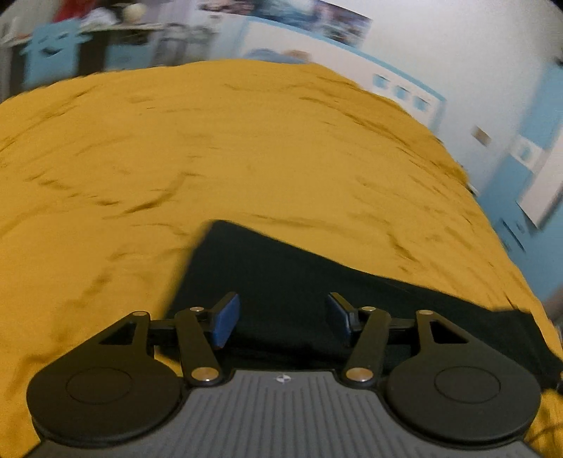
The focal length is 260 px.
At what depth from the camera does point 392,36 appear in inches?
55.07

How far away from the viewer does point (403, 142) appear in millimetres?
1187

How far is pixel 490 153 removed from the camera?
66.48 inches

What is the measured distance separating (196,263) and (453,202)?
0.86m

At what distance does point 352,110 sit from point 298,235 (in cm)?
110.6

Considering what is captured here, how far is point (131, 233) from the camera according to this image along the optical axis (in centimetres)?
25.0

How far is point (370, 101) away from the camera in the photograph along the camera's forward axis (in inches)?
51.58

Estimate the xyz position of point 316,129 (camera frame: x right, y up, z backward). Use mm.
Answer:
(110, 351, -831)

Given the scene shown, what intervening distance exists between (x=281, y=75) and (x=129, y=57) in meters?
1.30

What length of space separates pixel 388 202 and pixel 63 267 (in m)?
0.57

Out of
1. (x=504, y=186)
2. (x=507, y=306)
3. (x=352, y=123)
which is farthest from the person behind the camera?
(x=504, y=186)

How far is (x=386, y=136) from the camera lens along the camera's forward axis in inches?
45.53

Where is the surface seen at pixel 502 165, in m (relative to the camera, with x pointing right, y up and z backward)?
(1.927, 0.607, -1.684)

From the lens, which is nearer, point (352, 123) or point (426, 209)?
point (426, 209)

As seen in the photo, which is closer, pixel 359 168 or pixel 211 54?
pixel 359 168

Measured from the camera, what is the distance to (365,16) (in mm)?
1354

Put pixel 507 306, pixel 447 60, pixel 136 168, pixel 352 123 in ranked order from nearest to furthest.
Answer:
pixel 136 168 → pixel 507 306 → pixel 352 123 → pixel 447 60

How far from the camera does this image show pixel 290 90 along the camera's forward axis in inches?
43.64

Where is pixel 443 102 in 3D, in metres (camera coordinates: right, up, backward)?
(1.205, 0.995, -1.549)

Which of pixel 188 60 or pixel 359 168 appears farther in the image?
pixel 188 60

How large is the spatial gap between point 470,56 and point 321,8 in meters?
1.20

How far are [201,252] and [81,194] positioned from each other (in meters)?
0.18

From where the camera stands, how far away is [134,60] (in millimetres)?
1427
